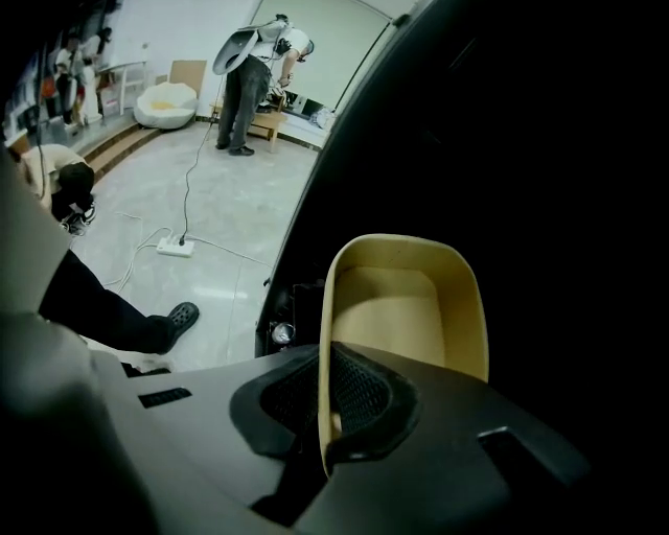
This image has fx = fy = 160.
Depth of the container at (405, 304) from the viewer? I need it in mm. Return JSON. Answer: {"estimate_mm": 142}
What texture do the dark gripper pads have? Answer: They have a fine, mesh-like texture.
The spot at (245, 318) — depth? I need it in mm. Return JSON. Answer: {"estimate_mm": 725}
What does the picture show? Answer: A wrist or gripper camera looks past dark gripper parts at a yellow open bin, with people and cables in a tiled room behind.
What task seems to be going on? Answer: The gripper seems to be holding or grasping a container by its edge.
